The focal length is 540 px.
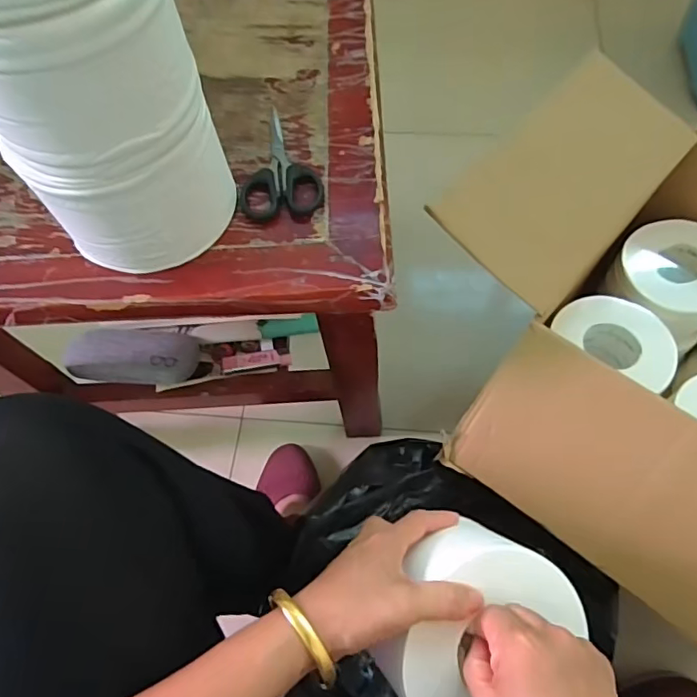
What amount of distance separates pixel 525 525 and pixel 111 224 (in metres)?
0.445

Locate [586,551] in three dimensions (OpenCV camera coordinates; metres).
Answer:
(0.210, 0.180, 0.476)

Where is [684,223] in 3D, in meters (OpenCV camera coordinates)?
(0.399, -0.148, 0.637)

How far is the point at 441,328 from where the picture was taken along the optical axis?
0.756 m

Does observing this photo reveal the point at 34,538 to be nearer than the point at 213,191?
Yes

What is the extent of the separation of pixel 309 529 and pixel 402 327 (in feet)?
1.235

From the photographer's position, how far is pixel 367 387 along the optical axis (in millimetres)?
592

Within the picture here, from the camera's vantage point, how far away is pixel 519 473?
50.1 centimetres

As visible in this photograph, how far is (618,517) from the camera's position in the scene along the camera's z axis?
46.7 centimetres

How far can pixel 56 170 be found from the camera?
1.054ft

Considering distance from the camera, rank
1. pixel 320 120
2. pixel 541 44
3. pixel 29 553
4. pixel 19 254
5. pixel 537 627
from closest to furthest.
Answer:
pixel 537 627 → pixel 29 553 → pixel 19 254 → pixel 320 120 → pixel 541 44

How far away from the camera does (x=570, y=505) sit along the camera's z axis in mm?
484

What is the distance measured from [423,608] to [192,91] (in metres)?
0.350

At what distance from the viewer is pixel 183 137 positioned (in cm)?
34.6

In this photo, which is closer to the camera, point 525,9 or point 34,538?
point 34,538

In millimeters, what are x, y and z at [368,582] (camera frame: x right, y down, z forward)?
(12, 141, 324)

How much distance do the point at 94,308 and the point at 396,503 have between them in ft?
0.999

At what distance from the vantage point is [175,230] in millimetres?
386

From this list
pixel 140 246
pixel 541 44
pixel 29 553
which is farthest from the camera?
pixel 541 44

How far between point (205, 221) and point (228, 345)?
0.254 metres

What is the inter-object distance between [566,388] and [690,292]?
0.258 metres

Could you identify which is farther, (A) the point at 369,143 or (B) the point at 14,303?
(A) the point at 369,143

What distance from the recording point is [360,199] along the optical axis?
1.427 feet
